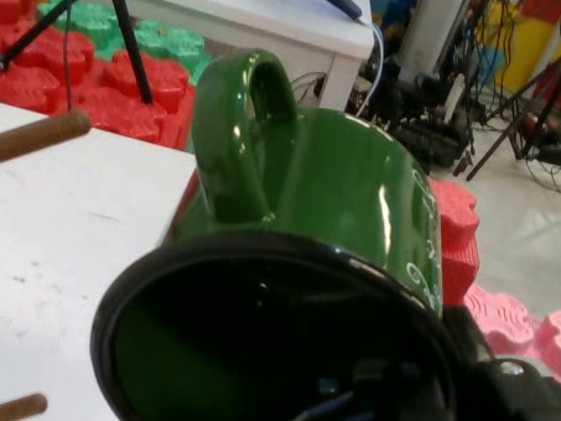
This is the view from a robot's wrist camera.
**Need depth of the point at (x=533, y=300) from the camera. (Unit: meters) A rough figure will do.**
1.9 metres

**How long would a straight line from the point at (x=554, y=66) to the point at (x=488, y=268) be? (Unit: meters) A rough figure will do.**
0.8 metres

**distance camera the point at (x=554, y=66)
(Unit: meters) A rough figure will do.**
2.4 metres

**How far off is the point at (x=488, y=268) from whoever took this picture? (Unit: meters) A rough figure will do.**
2.0 metres

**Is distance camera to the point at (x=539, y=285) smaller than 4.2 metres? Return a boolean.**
true

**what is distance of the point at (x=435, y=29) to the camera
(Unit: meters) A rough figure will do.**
2.1 metres

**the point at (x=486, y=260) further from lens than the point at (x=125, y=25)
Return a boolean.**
true

